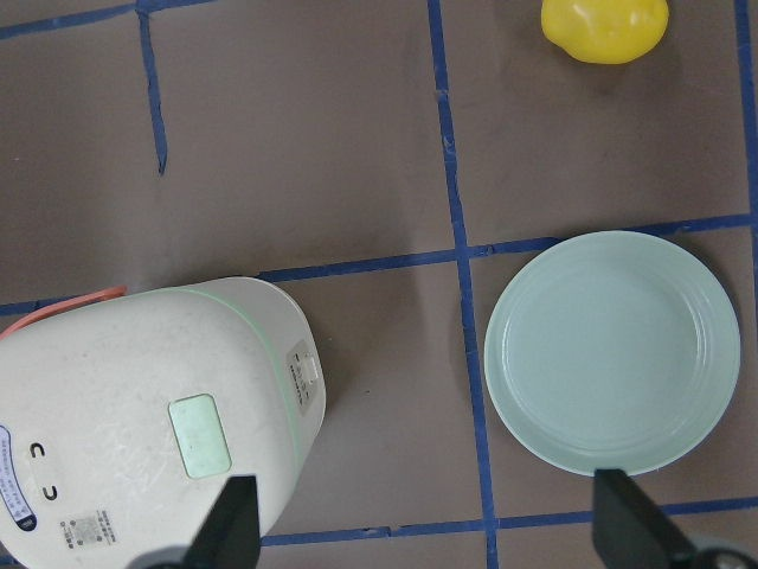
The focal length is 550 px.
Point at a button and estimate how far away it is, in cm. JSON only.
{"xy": [199, 436], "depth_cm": 30.0}
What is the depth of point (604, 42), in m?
0.404
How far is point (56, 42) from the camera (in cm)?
47.3
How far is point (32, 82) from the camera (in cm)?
47.8
